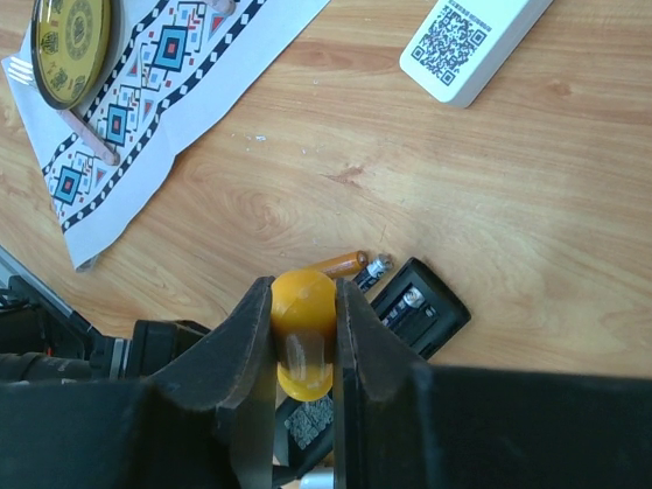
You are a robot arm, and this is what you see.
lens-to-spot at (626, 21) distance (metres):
0.192
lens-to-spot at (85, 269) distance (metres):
0.465
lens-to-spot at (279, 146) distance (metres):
0.307
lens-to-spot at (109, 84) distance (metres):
0.427
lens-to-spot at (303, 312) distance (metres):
0.119
